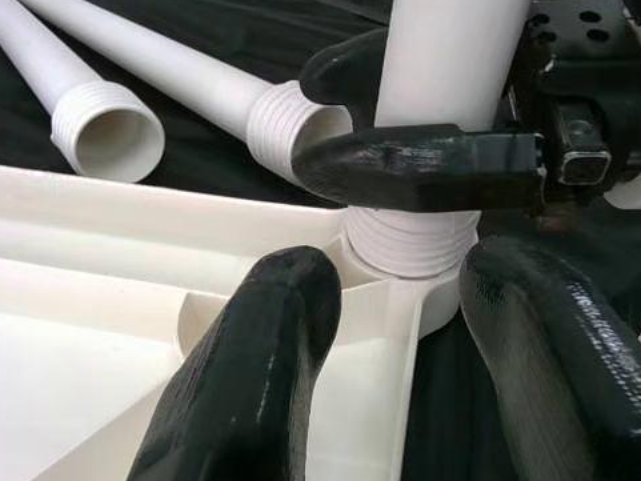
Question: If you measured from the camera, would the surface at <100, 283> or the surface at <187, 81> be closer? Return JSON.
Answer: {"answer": "surface at <100, 283>"}

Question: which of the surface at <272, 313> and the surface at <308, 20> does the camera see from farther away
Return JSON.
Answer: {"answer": "surface at <308, 20>"}

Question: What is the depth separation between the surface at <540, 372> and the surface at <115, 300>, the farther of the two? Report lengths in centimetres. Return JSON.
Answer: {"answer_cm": 14.1}

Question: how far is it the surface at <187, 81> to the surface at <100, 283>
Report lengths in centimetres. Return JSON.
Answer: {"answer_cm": 16.2}

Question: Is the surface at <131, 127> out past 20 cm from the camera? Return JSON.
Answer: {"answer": true}

